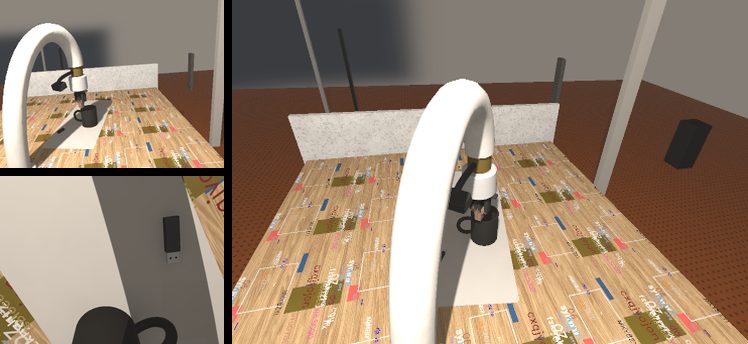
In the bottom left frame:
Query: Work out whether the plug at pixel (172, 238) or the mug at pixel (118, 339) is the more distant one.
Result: The plug
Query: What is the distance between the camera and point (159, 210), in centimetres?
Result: About 20.1 centimetres
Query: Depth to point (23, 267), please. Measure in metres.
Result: About 0.209 metres
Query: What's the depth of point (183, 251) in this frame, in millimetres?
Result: About 211 millimetres
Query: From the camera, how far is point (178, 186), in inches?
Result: About 7.7 inches
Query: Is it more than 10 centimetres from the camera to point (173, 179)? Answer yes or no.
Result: Yes
